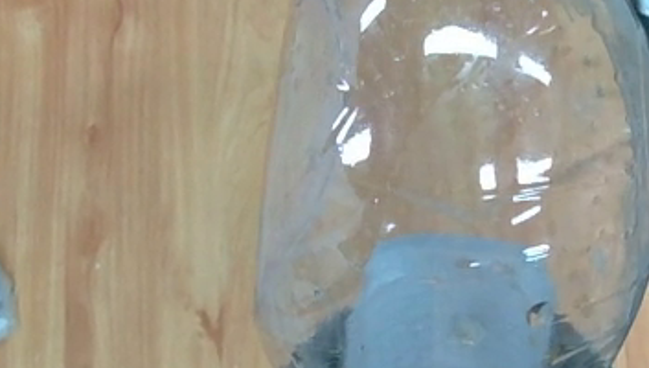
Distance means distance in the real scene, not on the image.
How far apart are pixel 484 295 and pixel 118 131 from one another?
34.4cm

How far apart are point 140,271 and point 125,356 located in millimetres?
39

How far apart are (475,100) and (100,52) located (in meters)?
0.36

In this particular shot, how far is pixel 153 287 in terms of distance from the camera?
1.255ft

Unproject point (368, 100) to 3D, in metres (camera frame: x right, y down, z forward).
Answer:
(0.005, -0.008, 0.081)

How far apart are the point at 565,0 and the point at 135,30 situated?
0.35 meters

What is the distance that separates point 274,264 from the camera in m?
0.09

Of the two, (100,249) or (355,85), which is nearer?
(355,85)

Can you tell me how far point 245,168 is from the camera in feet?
1.27

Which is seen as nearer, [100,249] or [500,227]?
[500,227]

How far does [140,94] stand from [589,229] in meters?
0.34

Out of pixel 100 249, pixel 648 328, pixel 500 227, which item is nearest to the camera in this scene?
pixel 500 227

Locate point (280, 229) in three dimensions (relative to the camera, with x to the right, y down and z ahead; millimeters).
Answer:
(-4, 5, 89)

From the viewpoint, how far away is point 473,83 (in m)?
0.08

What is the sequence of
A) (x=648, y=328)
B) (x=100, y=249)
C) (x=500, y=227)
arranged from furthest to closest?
(x=100, y=249)
(x=648, y=328)
(x=500, y=227)

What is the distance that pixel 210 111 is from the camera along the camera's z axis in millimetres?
395

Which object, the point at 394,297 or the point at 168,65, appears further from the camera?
the point at 168,65

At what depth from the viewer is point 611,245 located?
0.08m

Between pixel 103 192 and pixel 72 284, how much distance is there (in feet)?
0.15

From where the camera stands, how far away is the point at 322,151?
8.4 cm

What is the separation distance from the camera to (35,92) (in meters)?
0.41

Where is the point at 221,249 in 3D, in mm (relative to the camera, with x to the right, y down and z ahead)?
(-46, 31, 380)

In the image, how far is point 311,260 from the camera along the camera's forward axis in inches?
3.33
